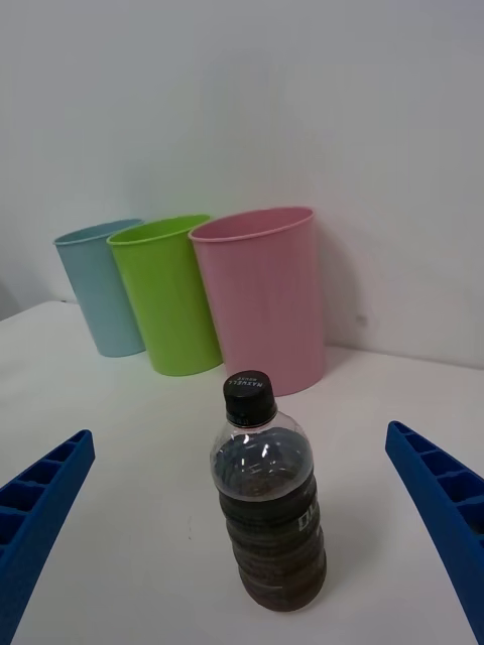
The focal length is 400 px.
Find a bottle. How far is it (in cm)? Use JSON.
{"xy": [266, 494], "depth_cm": 23.9}
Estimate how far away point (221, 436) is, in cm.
25.8
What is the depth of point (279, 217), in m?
0.563
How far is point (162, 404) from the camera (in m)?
0.566
